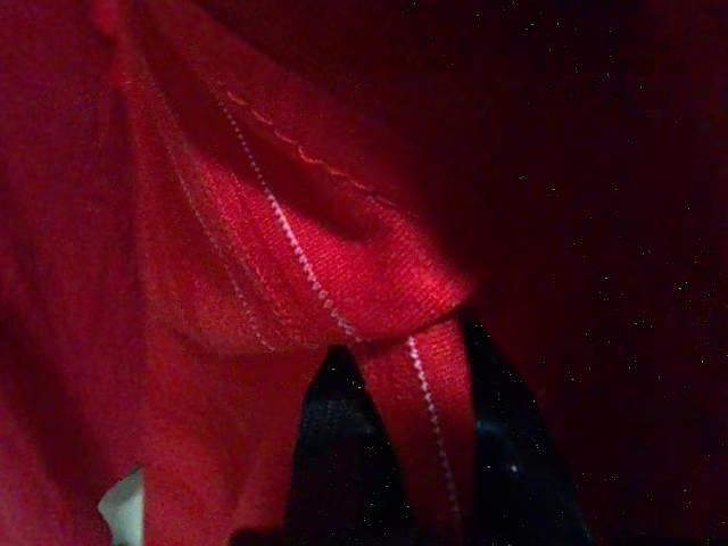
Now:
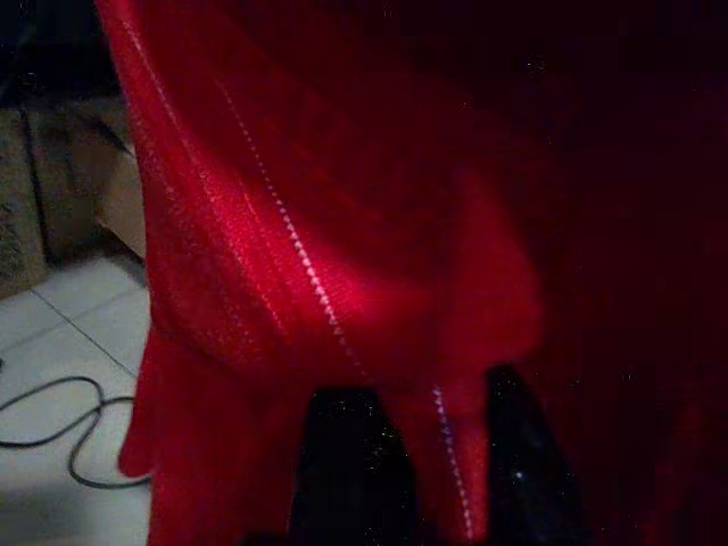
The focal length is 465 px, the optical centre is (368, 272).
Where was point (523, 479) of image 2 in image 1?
on the gripper
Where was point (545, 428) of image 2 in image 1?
on the gripper
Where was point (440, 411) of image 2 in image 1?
on the gripper
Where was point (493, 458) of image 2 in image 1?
on the gripper
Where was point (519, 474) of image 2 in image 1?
on the gripper
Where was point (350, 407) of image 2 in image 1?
on the gripper
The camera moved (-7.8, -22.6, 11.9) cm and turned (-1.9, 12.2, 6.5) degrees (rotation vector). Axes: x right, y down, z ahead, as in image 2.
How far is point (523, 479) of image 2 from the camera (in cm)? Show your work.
In image 1: it moves with the camera, so can't triangulate
Estimated depth: about 6.4 cm
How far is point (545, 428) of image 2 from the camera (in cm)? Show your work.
In image 1: it moves with the camera, so can't triangulate
Estimated depth: about 7.1 cm
